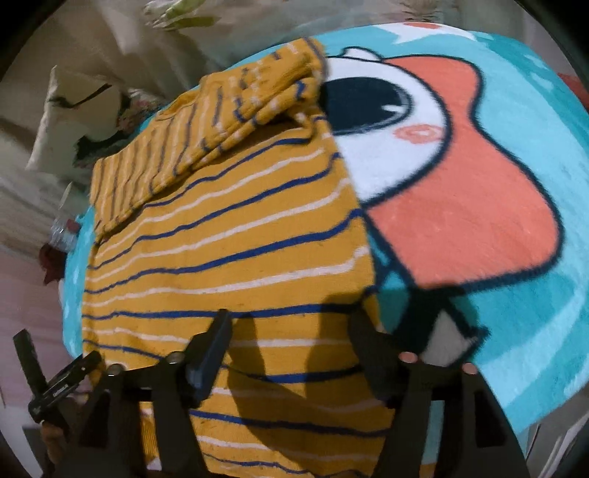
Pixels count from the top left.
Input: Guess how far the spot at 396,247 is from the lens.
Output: 128 millimetres, roughly.
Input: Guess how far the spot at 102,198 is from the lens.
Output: 262 millimetres, roughly.
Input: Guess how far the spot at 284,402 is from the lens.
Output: 113 millimetres, roughly.
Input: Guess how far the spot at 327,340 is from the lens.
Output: 120 millimetres, roughly.
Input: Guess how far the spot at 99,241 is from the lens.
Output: 276 millimetres, roughly.
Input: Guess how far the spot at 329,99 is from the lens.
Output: 178 millimetres, roughly.
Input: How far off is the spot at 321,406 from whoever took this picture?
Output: It's roughly 106 millimetres from the lens.
